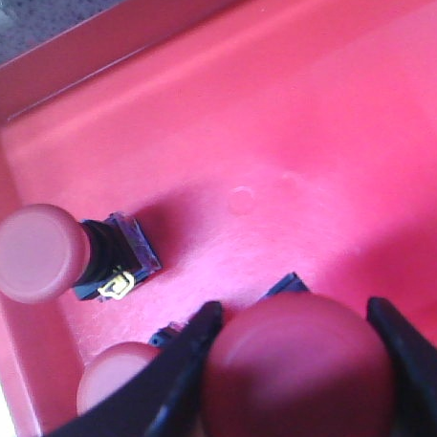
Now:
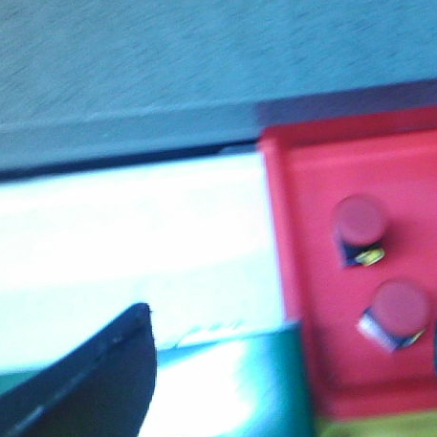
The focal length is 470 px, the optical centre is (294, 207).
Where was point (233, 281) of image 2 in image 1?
out of view
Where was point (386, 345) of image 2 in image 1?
hidden
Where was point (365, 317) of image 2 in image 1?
hidden
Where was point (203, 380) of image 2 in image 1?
out of view
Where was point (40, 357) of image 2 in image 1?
out of view
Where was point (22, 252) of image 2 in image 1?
out of view
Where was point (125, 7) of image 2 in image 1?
out of view
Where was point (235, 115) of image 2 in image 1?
out of view
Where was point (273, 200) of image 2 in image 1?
out of view
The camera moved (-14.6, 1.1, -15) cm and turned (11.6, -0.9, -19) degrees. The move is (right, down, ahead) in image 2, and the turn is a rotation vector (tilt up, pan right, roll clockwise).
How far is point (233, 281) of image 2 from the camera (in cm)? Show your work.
In image 1: out of view, so can't triangulate
Depth ≈ 39.4 cm
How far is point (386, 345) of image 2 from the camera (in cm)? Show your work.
In image 1: hidden, so can't triangulate
Depth ≈ 35.6 cm
